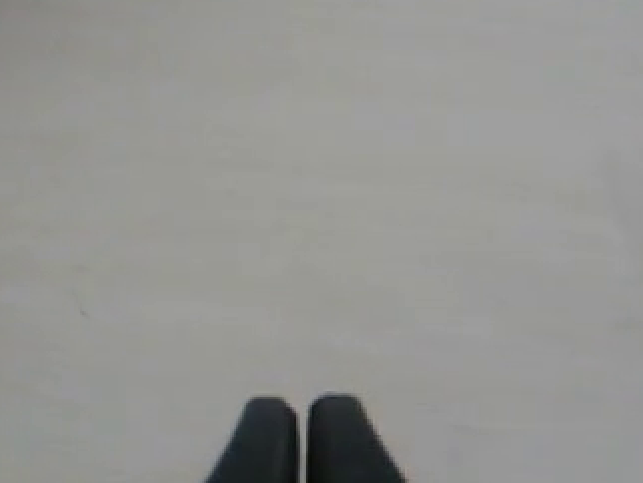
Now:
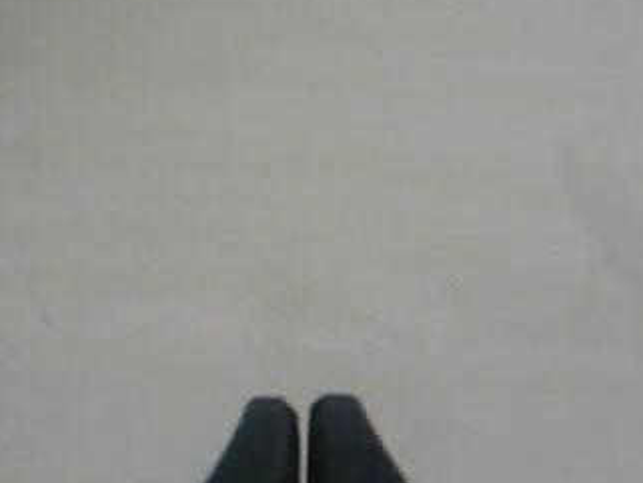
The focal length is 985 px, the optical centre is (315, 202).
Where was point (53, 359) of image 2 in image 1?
[85, 350]
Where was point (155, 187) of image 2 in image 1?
[190, 183]
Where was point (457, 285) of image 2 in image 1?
[490, 290]
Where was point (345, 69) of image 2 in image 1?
[382, 71]
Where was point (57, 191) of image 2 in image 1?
[93, 184]
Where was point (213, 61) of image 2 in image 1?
[251, 60]
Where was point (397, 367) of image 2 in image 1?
[427, 370]
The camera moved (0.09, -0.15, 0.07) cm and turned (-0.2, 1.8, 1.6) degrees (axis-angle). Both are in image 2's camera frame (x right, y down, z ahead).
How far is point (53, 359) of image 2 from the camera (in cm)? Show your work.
Same point in image 1: (85, 350)
Lens distortion: small
Corrected for the turn = (85, 350) rotated by (0.2, -1.8, -1.6) degrees = (56, 354)
Disparity in y = 354 - 359 = -5 px, too small to triangulate
Depth by eye ~ 35.9 cm
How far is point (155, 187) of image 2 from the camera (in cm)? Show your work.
Same point in image 1: (190, 183)
Lens distortion: small
Corrected for the turn = (190, 183) rotated by (0.2, -1.8, -1.6) degrees = (158, 183)
Disparity in y = 183 - 187 = -4 px, too small to triangulate
Depth by eye ~ 45.1 cm
